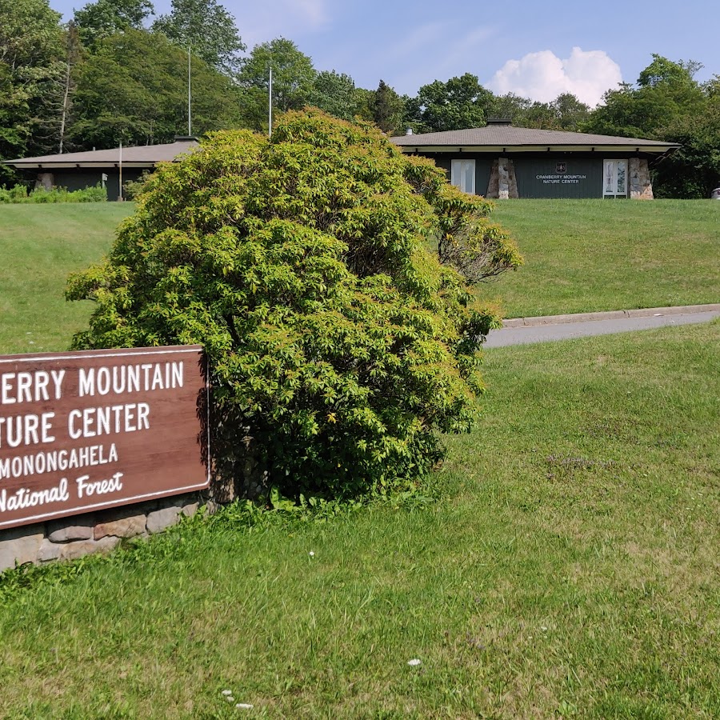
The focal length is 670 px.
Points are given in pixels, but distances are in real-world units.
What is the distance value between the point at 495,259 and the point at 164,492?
3663 millimetres

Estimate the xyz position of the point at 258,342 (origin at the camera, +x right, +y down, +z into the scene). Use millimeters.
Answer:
(-693, -122, 4582)

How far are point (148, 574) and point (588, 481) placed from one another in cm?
372

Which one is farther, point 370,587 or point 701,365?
point 701,365

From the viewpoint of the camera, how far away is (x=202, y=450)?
4879 millimetres

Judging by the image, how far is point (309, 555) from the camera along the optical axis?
442 centimetres

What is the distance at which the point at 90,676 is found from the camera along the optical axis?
3121mm

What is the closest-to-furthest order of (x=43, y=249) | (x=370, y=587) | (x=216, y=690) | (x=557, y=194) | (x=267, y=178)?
(x=216, y=690), (x=370, y=587), (x=267, y=178), (x=43, y=249), (x=557, y=194)

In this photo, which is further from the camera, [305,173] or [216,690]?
[305,173]

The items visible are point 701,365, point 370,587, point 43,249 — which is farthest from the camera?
point 43,249

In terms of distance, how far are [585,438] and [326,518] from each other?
321cm

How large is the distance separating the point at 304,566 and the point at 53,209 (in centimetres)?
2385

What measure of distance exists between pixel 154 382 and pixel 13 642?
71.5 inches

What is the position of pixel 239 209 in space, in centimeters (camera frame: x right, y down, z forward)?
(-91, -115, 512)

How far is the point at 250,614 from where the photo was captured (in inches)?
145

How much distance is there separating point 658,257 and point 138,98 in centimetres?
4330

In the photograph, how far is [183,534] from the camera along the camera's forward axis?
4691 millimetres

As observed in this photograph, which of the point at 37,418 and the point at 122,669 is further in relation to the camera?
the point at 37,418

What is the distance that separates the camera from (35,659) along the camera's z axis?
3.23 m

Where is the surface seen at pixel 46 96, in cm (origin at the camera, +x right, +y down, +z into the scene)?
(-2425, -2041, 5225)

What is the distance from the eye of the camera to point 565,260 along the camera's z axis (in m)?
19.8

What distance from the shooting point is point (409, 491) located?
5.57 meters

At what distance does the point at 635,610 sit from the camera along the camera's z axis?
12.3ft
